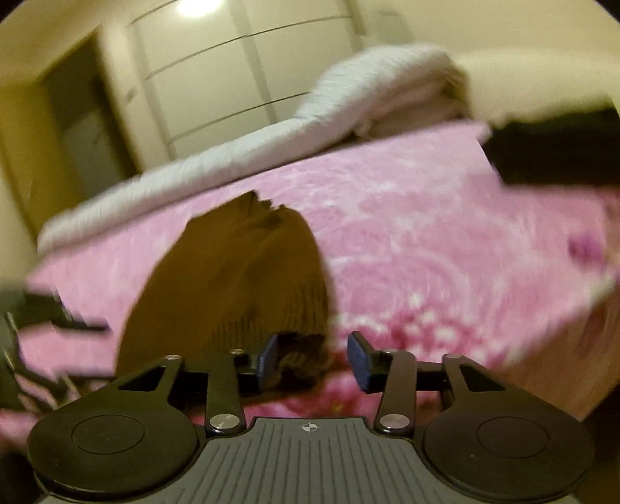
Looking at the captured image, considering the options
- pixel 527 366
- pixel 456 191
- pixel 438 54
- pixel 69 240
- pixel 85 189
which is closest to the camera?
pixel 527 366

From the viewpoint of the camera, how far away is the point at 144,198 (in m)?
0.808

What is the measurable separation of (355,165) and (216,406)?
26.22 inches

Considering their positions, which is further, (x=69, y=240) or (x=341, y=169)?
(x=69, y=240)

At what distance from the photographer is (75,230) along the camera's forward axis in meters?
0.814

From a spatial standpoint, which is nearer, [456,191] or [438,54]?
[456,191]

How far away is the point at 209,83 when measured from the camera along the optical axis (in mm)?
1532

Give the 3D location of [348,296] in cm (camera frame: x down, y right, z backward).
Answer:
(2.7, 3.4, -27.7)

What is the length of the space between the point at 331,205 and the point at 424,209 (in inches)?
6.67

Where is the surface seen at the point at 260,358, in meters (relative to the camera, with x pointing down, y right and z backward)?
(0.031, -0.018, -0.096)

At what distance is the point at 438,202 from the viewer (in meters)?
0.389

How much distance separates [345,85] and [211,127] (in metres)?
1.283

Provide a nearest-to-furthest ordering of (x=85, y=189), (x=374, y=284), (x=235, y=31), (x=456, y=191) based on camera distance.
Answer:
(x=374, y=284) < (x=456, y=191) < (x=235, y=31) < (x=85, y=189)

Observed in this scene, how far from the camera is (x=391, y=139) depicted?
770 millimetres

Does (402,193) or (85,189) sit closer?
(402,193)

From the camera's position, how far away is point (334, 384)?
17.3 centimetres

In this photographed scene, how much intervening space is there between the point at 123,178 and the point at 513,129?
9.496ft

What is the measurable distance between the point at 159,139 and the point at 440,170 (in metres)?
1.906

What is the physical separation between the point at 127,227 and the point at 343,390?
3.120 feet

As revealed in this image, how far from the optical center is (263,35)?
1.402 meters

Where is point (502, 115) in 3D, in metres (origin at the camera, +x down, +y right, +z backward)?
(-0.444, 0.547, -0.612)

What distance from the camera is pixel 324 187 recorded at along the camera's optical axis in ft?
1.913

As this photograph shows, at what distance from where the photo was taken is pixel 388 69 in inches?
26.80
